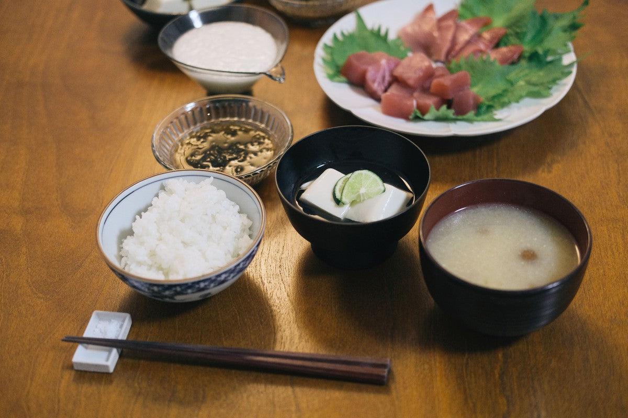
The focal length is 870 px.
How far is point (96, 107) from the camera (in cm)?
84.5
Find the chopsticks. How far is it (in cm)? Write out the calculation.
Location: (260, 360)
Edge pixels: (62, 340), (388, 373)
Apparent size = sqrt((388 - 62)**2 + (373 - 340)**2) = 328 px
Physical size ~ 21.3 cm
Depth = focal length * physical size / apparent size = 870 * 21.3 / 328 = 56.5 cm
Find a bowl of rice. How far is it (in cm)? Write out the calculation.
Location: (181, 233)
Edge pixels: (98, 248), (266, 217)
Apparent size = sqrt((266 - 98)**2 + (248 - 217)**2) = 171 px
Physical size ~ 11.9 cm
Depth = focal length * physical size / apparent size = 870 * 11.9 / 171 = 60.5 cm
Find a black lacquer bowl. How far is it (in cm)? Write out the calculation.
Location: (494, 300)
Edge pixels: (493, 334), (514, 180)
Apparent size = sqrt((514 - 493)**2 + (334 - 180)**2) = 155 px
Physical size ~ 9.7 cm
Depth = focal length * physical size / apparent size = 870 * 9.7 / 155 = 54.4 cm
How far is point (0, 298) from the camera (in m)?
0.632
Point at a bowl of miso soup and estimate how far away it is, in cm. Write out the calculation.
Location: (503, 254)
Edge pixels: (418, 245), (587, 263)
Apparent size = sqrt((587 - 418)**2 + (263 - 245)**2) = 170 px
Physical size ~ 11.0 cm
Depth = focal length * physical size / apparent size = 870 * 11.0 / 170 = 56.3 cm
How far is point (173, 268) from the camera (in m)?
0.580
